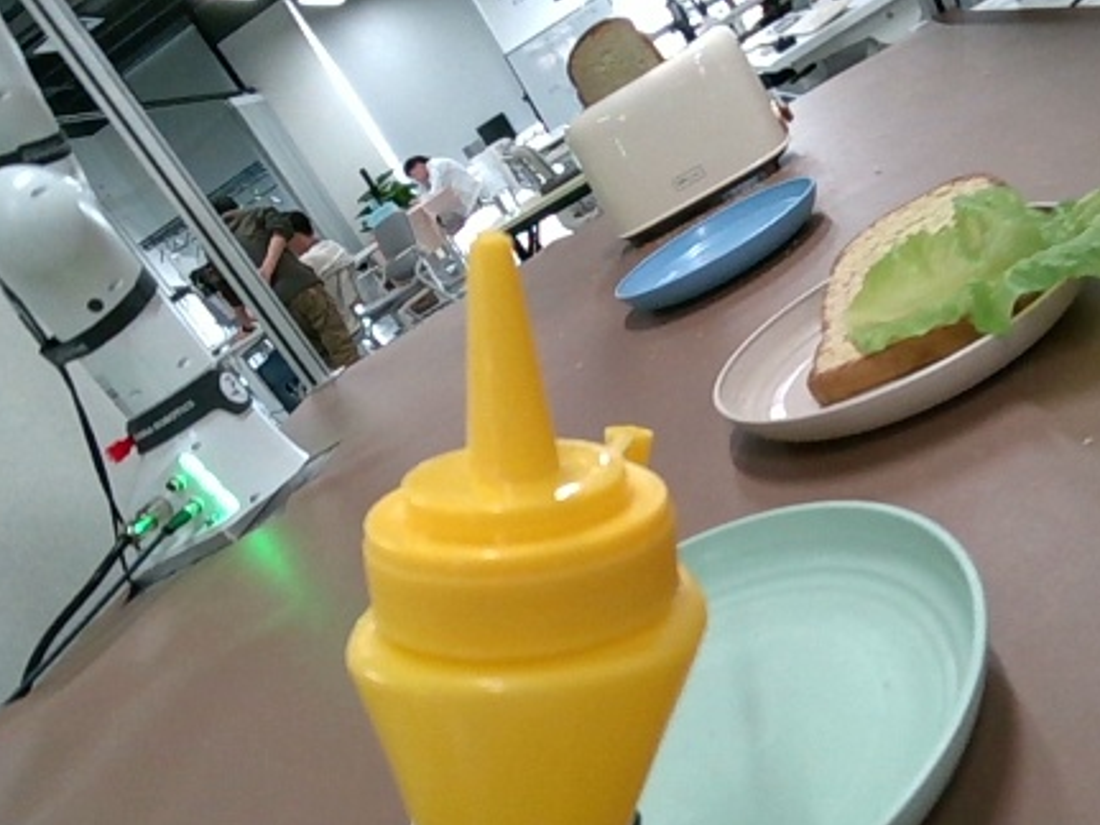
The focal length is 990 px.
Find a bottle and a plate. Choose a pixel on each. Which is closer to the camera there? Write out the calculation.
Bottle: pixel (527, 637), depth ≈ 10.8 cm
Plate: pixel (769, 228), depth ≈ 78.9 cm
Compare the depths: 10.8 < 78.9
Closer: bottle
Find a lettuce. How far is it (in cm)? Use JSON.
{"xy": [1009, 249], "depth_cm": 43.4}
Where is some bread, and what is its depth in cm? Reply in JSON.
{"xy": [843, 374], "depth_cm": 48.0}
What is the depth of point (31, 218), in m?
0.898
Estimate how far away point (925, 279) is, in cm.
45.8
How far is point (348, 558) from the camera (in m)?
0.728
